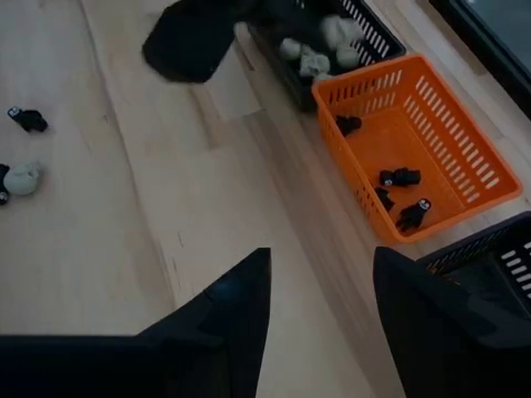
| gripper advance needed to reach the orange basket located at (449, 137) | 223 mm |
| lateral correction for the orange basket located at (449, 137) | right by 135 mm |
